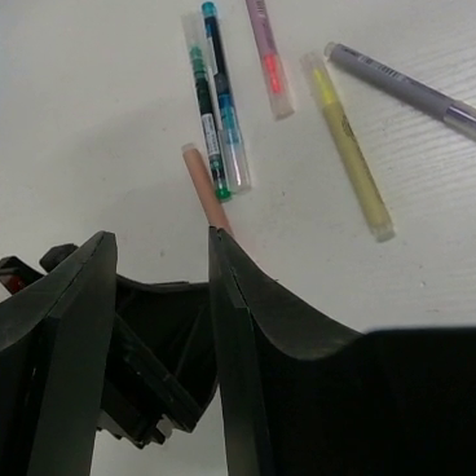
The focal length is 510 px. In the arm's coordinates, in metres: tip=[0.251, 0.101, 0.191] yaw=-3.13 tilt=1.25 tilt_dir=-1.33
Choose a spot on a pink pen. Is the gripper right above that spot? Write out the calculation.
Pink pen: pixel (261, 35)
Going straight down, the gripper lands at: (346, 283)
Gap right in the image: about -0.033 m
Gap up in the image: about 0.160 m
Image right, in the arm's axes = (cos(yaw), sin(yaw)) = (cos(-3.13), sin(-3.13)) = (-1.000, -0.012)
Image up, in the arm's axes = (-sin(yaw), cos(yaw)) = (0.012, -1.000)
Move = gap right * image right + gap up * image up = -0.033 * (-1.000, -0.012) + 0.160 * (0.012, -1.000) = (0.035, -0.160) m
Goal = tip + move = (0.251, 0.101) + (0.035, -0.160) = (0.286, -0.059) m
Length of the move = sqrt(0.035^2 + (-0.160)^2) = 0.164 m
Lined up (within 0.02 m)? 0.164 >= 0.02, so no
